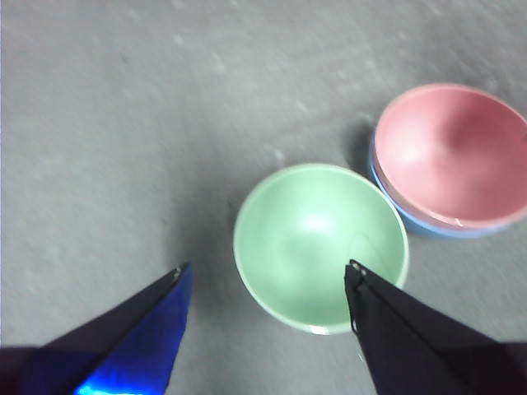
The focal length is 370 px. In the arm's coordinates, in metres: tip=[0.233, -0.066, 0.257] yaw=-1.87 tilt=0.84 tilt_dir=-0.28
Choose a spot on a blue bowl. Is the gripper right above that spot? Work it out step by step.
Blue bowl: at (416, 225)
Where the gripper would land: (277, 349)
Offset right in the image ≈ 0.130 m
Offset up in the image ≈ 0.100 m
Image right, in the arm's axes = (cos(yaw), sin(yaw)) = (cos(-1.87), sin(-1.87)) = (-0.295, -0.956)
Image up, in the arm's axes = (-sin(yaw), cos(yaw)) = (0.956, -0.295)
Move = offset right · image right + offset up · image up = 0.130 · (-0.295, -0.956) + 0.100 · (0.956, -0.295) = (0.057, -0.154) m
Target = tip + move = (0.233, -0.066) + (0.057, -0.154) = (0.290, -0.220) m
Length of the move = √(0.057² + (-0.154)²) = 0.164 m
Lined up (within 0.02 m)? 0.164 ≥ 0.02, so no
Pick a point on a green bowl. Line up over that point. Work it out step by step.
Green bowl: at (314, 217)
Where the gripper would land: (277, 349)
Offset right in the image ≈ 0.042 m
Offset up in the image ≈ 0.128 m
Image right, in the arm's axes = (cos(yaw), sin(yaw)) = (cos(-1.87), sin(-1.87)) = (-0.295, -0.956)
Image up, in the arm's axes = (-sin(yaw), cos(yaw)) = (0.956, -0.295)
Move = offset right · image right + offset up · image up = 0.042 · (-0.295, -0.956) + 0.128 · (0.956, -0.295) = (0.110, -0.078) m
Target = tip + move = (0.233, -0.066) + (0.110, -0.078) = (0.343, -0.144) m
Length of the move = √(0.110² + (-0.078)²) = 0.135 m
Lined up to begin with (within 0.02 m)? 0.135 ≥ 0.02, so no
